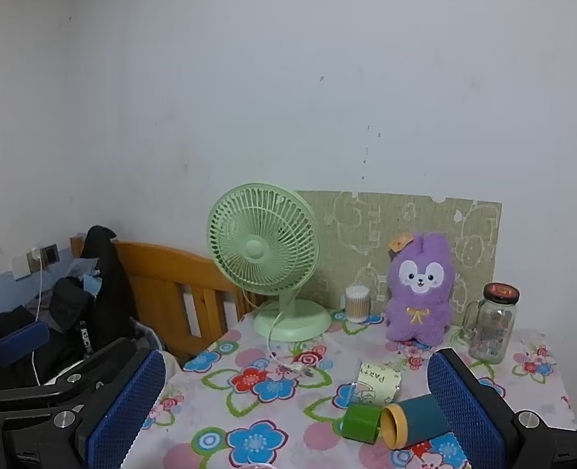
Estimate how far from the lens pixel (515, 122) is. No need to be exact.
Approximately 490mm
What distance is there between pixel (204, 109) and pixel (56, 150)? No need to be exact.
Approximately 899mm
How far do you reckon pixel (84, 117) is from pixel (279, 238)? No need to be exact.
Approximately 1061mm
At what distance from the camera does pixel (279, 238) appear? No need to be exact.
Approximately 542mm
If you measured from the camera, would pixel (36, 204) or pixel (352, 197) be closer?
Pixel (352, 197)
